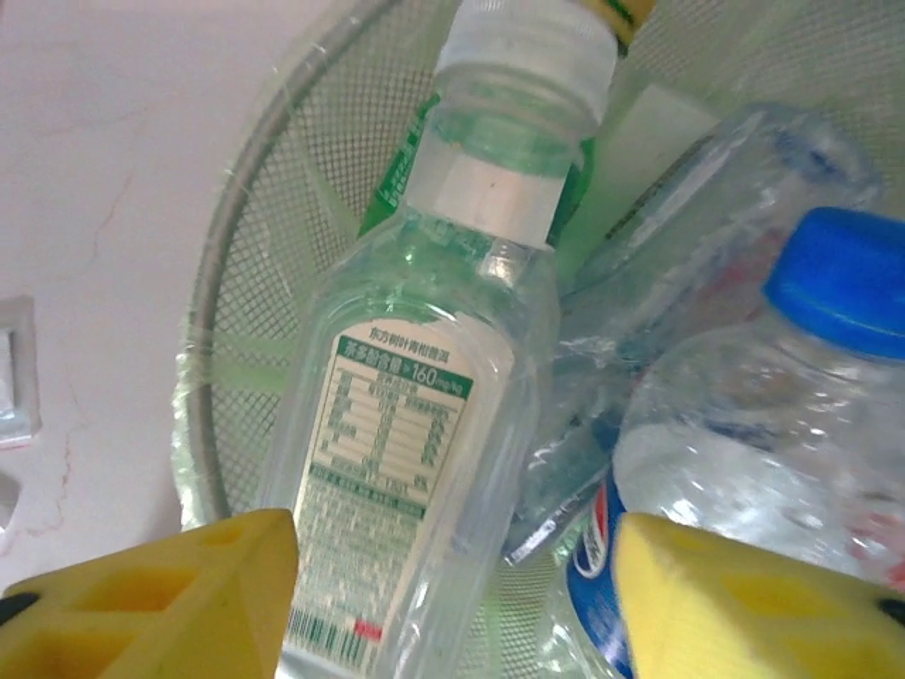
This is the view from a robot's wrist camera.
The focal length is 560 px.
If you walked around to the far side and faced the camera, would the green-printed label at (412, 410) be on your left or right relative to the blue-capped bottle at (792, 425)?
=> Right
If the gripper is at the image centre, which way, left or right, must it move in the image to get away from the blue-capped bottle at (792, 425)?
=> Left
